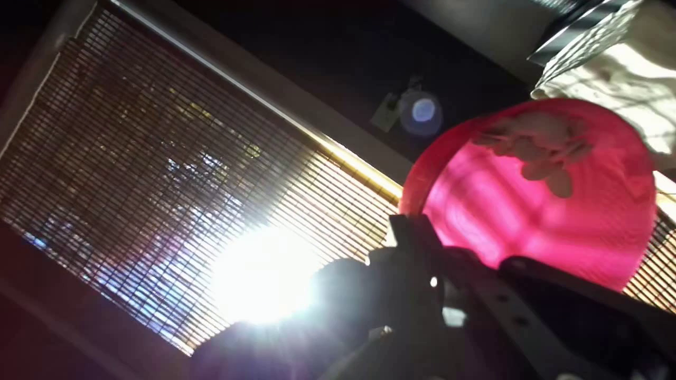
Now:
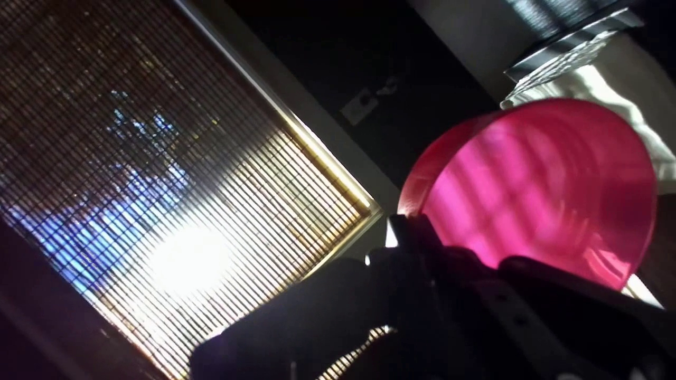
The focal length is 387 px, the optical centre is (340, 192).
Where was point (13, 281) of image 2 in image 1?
[111, 342]
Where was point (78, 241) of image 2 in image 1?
[157, 295]
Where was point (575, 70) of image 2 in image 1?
[605, 51]
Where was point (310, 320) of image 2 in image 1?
on the gripper
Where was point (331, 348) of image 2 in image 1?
on the gripper
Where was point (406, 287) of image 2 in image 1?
on the gripper
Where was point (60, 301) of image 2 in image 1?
[153, 353]
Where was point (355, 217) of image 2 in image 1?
hidden
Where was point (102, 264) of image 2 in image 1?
[182, 312]
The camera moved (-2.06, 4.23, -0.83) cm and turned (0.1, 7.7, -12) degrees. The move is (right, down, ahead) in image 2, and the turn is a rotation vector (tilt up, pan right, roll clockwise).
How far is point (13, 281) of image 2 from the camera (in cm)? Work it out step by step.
Match in image 1: (111, 342)
Lens distortion: small
Corrected for the turn = (111, 342) rotated by (-0.1, -7.7, 12) degrees = (4, 296)
Parallax in y = 296 − 281 = 15 px
Pixels from centre = 296 − 192 = 104 px
Depth = (focal length × move down − pixels from centre × move ahead) / parallax = (387 × 4.23 − 104 × (-0.83)) / 15 = (1637.01 − (-86.32)) / 15 = 1723.33 / 15 = 114.9 cm
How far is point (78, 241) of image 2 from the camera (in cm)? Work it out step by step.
Match in image 1: (157, 295)
Lens distortion: small
Corrected for the turn = (157, 295) rotated by (-0.1, -7.7, 12) degrees = (69, 255)
Parallax in y = 255 − 241 = 14 px
Pixels from centre = 255 − 192 = 63 px
Depth = (focal length × move down − pixels from centre × move ahead) / parallax = (387 × 4.23 − 63 × (-0.83)) / 14 = (1637.01 − (-52.29)) / 14 = 1689.3 / 14 = 120.7 cm
